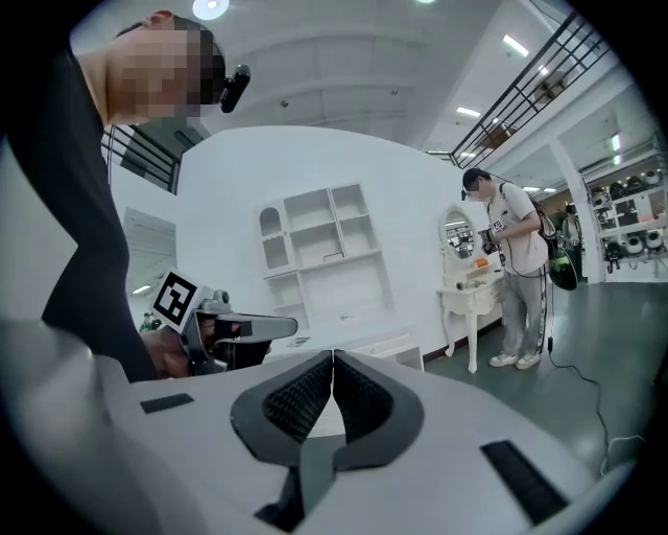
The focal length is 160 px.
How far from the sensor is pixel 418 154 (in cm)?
151.0

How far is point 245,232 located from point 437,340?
226.0 cm

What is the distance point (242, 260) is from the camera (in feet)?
4.720

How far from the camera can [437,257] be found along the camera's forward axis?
1432 mm

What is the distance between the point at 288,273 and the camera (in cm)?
120.3

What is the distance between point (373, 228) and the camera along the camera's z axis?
4.028 feet

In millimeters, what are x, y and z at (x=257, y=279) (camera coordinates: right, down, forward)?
(-734, 80, 1425)

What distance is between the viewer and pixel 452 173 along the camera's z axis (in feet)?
4.887

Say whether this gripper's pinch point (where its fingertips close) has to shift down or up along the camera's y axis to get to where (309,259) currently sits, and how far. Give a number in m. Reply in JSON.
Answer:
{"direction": "up", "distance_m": 0.158}

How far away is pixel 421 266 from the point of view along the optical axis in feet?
4.679

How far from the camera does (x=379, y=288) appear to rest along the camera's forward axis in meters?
1.419

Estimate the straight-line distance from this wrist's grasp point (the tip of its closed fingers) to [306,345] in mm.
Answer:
924

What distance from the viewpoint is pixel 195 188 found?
4.941ft

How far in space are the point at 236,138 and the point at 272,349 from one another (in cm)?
253.0

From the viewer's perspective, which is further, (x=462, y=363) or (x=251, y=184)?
(x=251, y=184)

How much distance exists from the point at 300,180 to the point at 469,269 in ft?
6.527

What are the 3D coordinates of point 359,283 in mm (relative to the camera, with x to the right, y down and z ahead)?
(235, 115, 1426)

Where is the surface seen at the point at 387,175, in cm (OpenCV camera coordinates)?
(57.6, -102.7, 148.6)

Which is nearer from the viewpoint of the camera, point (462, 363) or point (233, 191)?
point (462, 363)

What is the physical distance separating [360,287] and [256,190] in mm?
1476

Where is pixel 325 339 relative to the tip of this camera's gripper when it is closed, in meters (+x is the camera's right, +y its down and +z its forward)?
(-0.048, 0.378, 0.847)

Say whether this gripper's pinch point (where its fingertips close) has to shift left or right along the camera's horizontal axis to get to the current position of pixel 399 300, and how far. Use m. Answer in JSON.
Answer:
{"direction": "right", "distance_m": 0.622}

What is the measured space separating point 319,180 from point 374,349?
156.9cm

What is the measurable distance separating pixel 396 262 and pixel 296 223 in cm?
101.9
